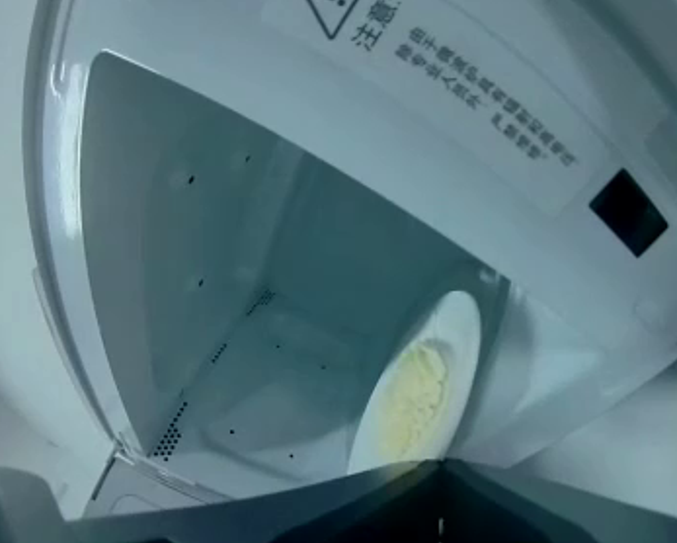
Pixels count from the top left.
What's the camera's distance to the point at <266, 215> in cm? 32.9 centimetres
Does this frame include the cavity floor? yes
